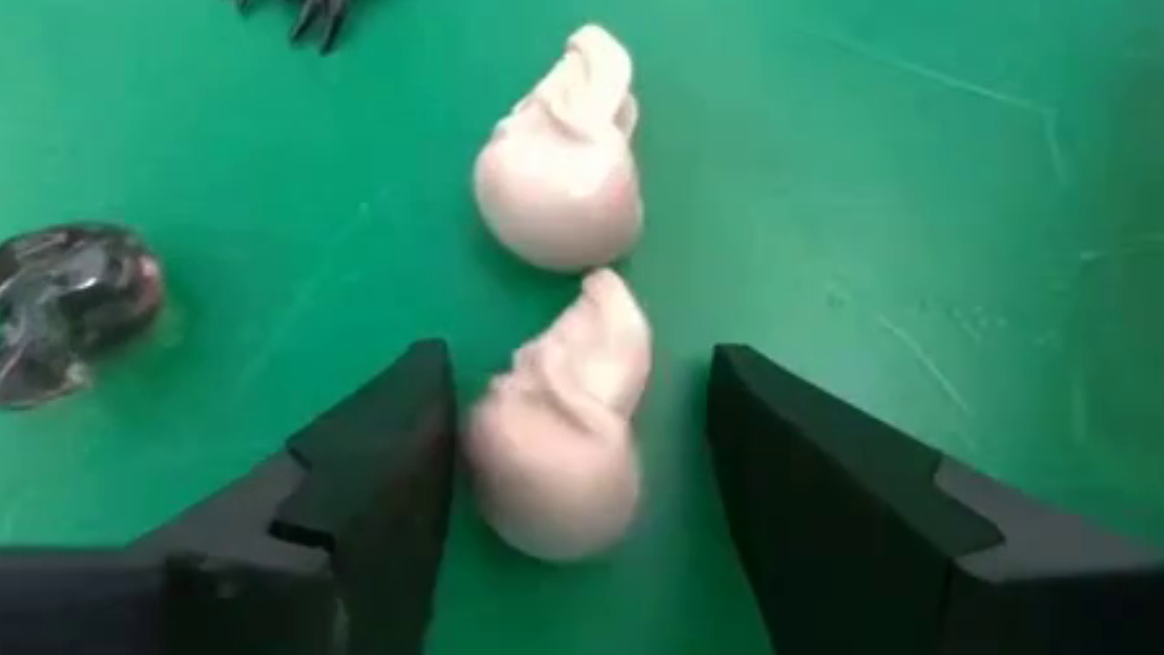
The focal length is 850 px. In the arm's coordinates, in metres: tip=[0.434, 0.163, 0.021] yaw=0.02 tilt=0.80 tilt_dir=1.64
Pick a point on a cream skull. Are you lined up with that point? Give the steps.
Cream skull: pixel (559, 198)
Going straight down, the gripper lands at: (588, 379)
Error right in the picture ≈ -0.004 m
Error up in the picture ≈ 0.018 m
Picture right, in the arm's axes = (cos(yaw), sin(yaw)) = (cos(0.02), sin(0.02)) = (1.000, 0.020)
Picture up, in the arm's axes = (-sin(yaw), cos(yaw)) = (-0.020, 1.000)
Move = error right · picture right + error up · picture up = -0.004 · (1.000, 0.020) + 0.018 · (-0.020, 1.000) = (-0.004, 0.018) m
New position = tip + move = (0.434, 0.163) + (-0.004, 0.018) = (0.430, 0.181) m
Distance to move = √((-0.004)² + 0.018²) = 0.018 m
Lined up (within 0.02 m)? 0.018 < 0.02, so yes
